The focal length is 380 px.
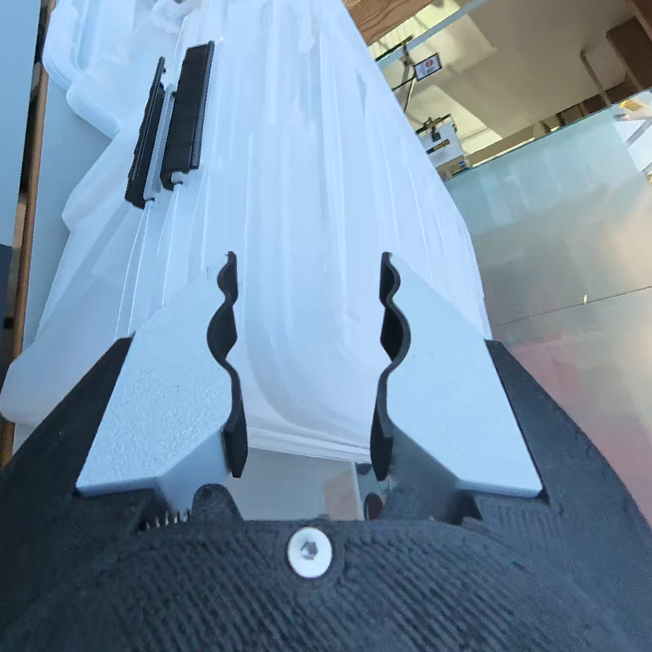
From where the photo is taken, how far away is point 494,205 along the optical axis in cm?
219.2

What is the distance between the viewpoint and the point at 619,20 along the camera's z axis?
4753 mm

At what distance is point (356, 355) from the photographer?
18.2 cm

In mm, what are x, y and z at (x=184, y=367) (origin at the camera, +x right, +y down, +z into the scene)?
(-31, 8, 83)

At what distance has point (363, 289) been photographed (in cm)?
21.7

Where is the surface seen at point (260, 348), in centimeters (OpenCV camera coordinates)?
(-2.6, 0.8, 15.0)

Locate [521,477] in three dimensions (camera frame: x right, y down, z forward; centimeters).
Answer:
(3.2, 2.4, 6.7)

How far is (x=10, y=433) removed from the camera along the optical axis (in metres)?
0.398

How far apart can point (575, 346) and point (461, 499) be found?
2.171 m

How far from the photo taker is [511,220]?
2.127m

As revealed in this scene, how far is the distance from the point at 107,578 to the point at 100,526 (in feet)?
0.033

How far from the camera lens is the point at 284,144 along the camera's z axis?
183 millimetres

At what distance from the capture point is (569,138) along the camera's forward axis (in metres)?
2.024

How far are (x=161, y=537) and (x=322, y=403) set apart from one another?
0.109m

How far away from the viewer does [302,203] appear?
0.180 metres

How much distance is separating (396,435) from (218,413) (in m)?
0.034
